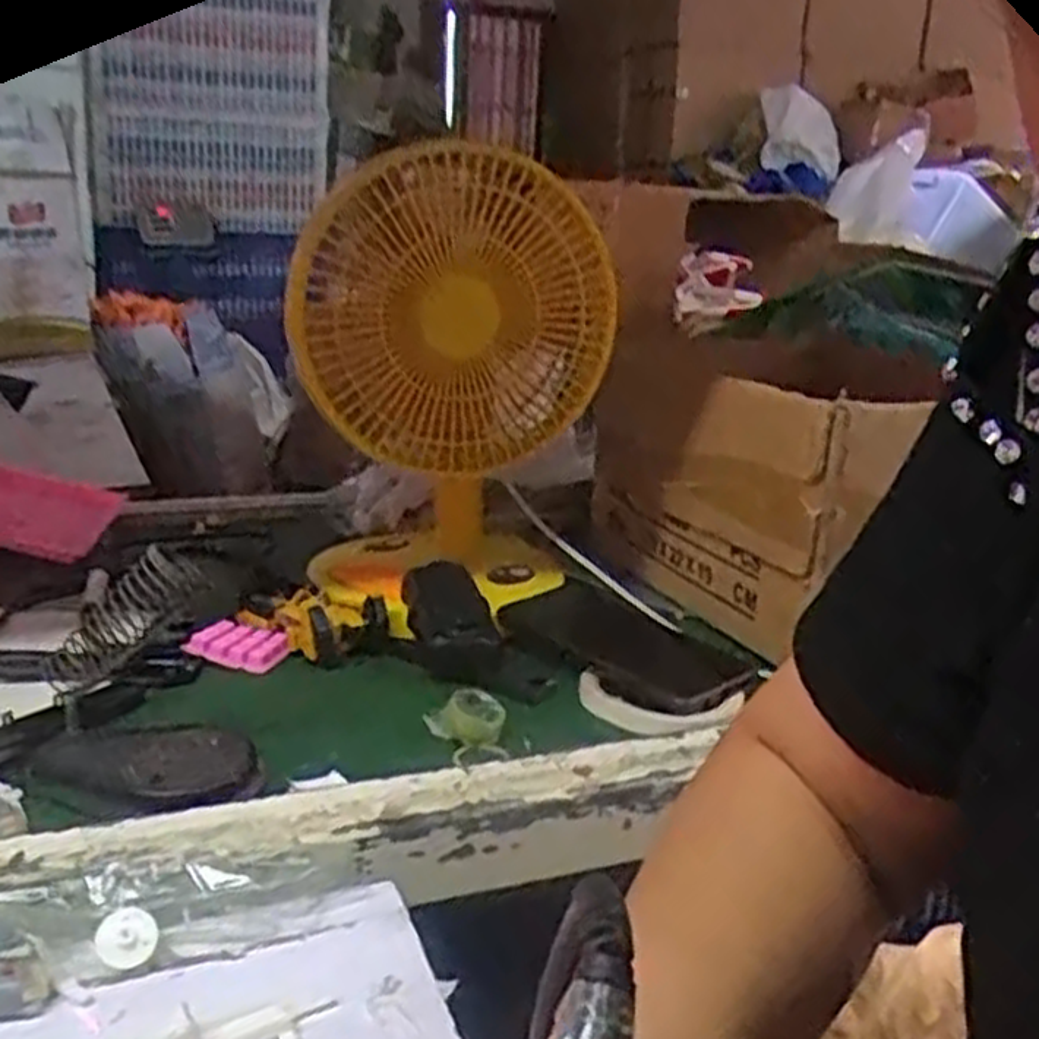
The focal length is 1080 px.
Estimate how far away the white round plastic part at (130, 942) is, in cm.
43.2
